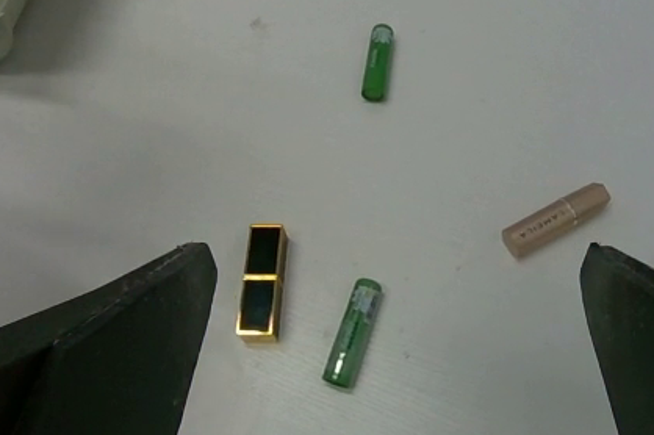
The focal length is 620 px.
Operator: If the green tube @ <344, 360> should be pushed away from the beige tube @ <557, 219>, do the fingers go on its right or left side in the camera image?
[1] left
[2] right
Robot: 2
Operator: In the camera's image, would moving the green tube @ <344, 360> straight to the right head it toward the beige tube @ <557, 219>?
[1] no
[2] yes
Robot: 2
